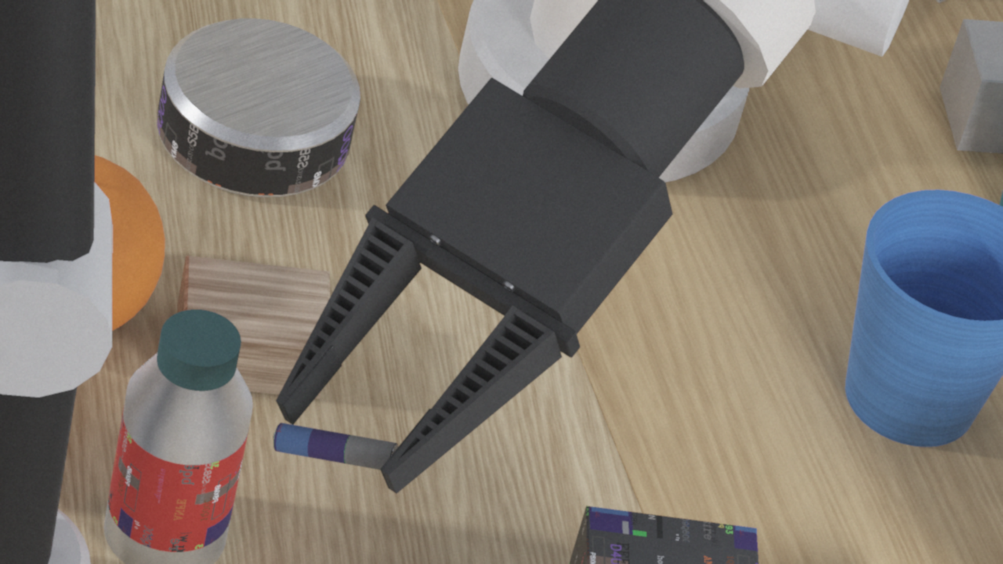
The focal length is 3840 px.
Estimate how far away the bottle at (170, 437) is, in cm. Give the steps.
Physical span ≈ 4.7 cm
Edge pixels: (120, 428), (244, 451)
Apparent span = √((244 − 120)² + (451 − 428)²) = 126 px
Depth = focal length × physical span / apparent span = 3840 × 4.7 / 126 = 143.2 cm
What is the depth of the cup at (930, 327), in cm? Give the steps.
Physical span ≈ 10.8 cm
Edge pixels: (914, 446), (950, 190)
Apparent span = √((950 − 914)² + (446 − 190)²) = 259 px
Depth = focal length × physical span / apparent span = 3840 × 10.8 / 259 = 160.1 cm
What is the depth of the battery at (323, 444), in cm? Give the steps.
Physical span ≈ 4.3 cm
Edge pixels: (273, 436), (389, 456)
Apparent span = √((389 − 273)² + (456 − 436)²) = 118 px
Depth = focal length × physical span / apparent span = 3840 × 4.3 / 118 = 139.9 cm
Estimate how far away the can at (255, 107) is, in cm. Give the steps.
Physical span ≈ 8.4 cm
Edge pixels: (161, 87), (353, 128)
Apparent span = √((353 − 161)² + (128 − 87)²) = 196 px
Depth = focal length × physical span / apparent span = 3840 × 8.4 / 196 = 164.6 cm
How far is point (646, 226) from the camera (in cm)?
138.7
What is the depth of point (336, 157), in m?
1.650
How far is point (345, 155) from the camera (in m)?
1.662
